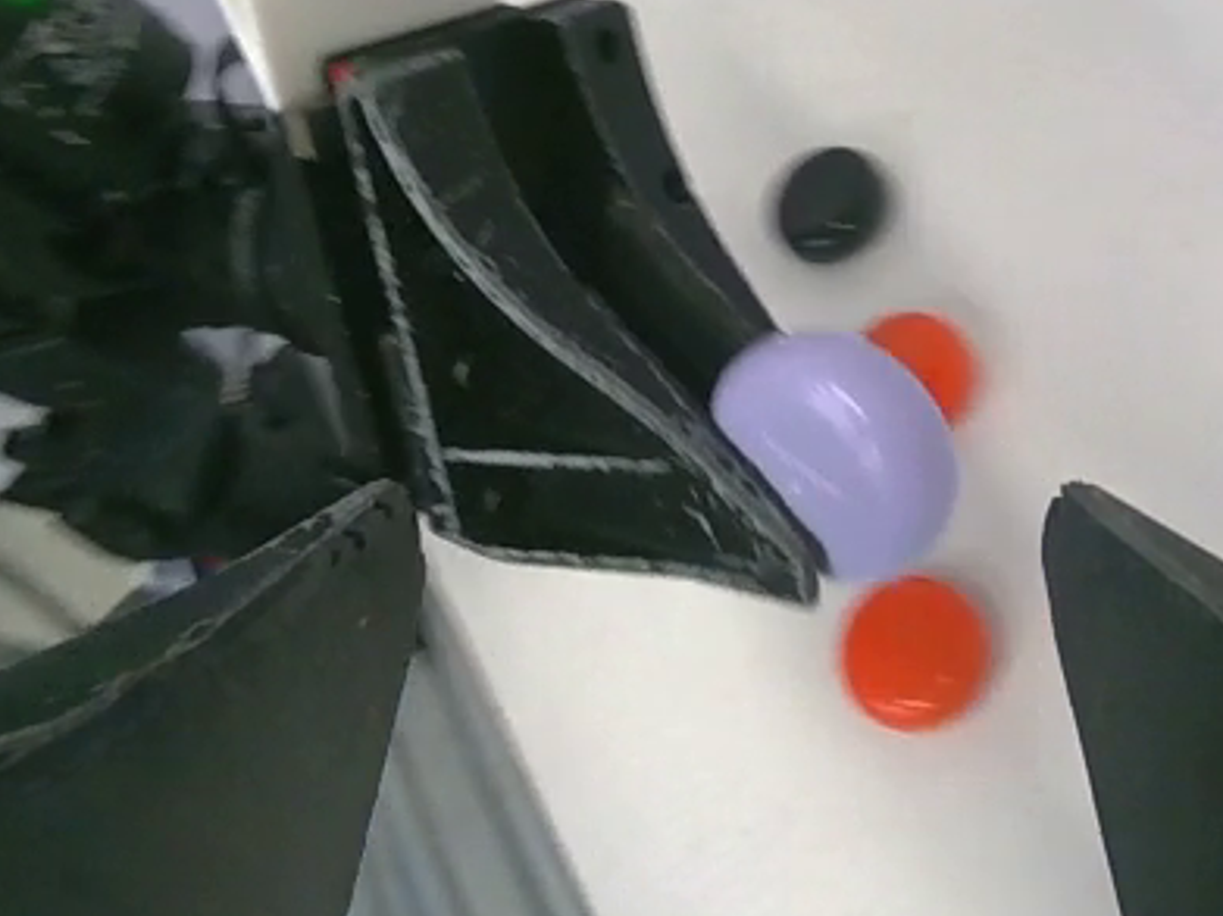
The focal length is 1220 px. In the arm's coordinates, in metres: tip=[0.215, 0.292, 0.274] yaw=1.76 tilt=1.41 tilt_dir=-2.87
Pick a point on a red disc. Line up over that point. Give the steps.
Red disc: pixel (918, 639)
Where the gripper would land: (1165, 812)
Error right in the image ≈ -0.064 m
Error up in the image ≈ 0.054 m
Image right, in the arm's axes = (cos(yaw), sin(yaw)) = (cos(1.76), sin(1.76)) = (-0.188, 0.982)
Image up, in the arm's axes = (-sin(yaw), cos(yaw)) = (-0.982, -0.188)
Move = error right × image right + error up × image up = -0.064 × (-0.188, 0.982) + 0.054 × (-0.982, -0.188) = (-0.041, -0.073) m
Target = tip + move = (0.215, 0.292) + (-0.041, -0.073) = (0.174, 0.219) m
Distance to move = √((-0.041)² + (-0.073)²) = 0.084 m
Lined up before moving (within 0.02 m)? 0.084 ≥ 0.02, so no
